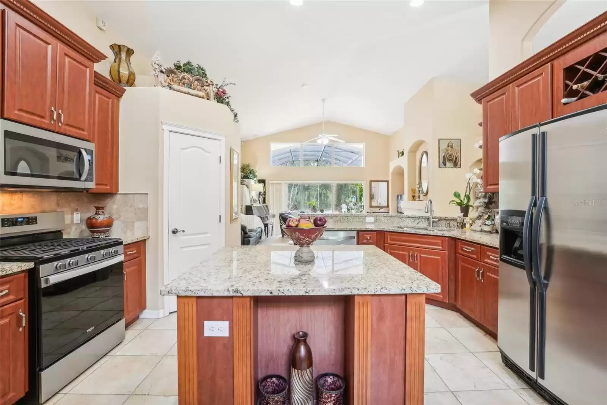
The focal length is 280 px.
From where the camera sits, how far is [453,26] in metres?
3.62

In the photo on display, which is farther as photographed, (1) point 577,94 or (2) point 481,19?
(2) point 481,19

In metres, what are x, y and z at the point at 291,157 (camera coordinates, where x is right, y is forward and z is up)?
(-0.41, 9.84, 1.60)

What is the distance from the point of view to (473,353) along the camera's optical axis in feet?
7.69

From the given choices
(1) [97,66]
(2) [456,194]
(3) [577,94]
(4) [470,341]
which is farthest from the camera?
(2) [456,194]

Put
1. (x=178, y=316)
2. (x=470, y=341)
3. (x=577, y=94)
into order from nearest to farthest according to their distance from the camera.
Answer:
(x=178, y=316)
(x=577, y=94)
(x=470, y=341)

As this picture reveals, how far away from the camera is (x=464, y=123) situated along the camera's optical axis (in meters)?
5.12

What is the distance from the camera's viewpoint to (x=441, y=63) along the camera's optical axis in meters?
4.60

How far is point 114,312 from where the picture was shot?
2.37 metres

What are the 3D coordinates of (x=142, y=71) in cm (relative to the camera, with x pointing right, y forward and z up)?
(-214, 368, 173)

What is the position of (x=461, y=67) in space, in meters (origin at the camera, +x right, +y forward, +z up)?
(2.66, 4.64, 2.27)

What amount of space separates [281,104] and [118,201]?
457 centimetres

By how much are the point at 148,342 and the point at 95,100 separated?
2.31 meters

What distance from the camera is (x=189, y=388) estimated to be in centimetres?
128

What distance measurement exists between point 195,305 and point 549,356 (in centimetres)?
203

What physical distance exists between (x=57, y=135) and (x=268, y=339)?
2.15 m

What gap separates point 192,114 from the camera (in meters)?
3.23

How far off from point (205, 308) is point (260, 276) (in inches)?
11.4

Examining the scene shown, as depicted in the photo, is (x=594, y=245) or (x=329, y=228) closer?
(x=594, y=245)

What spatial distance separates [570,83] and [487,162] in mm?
944

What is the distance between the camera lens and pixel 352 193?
31.9ft

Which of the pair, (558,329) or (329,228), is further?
(329,228)

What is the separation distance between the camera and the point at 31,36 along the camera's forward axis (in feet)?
6.05
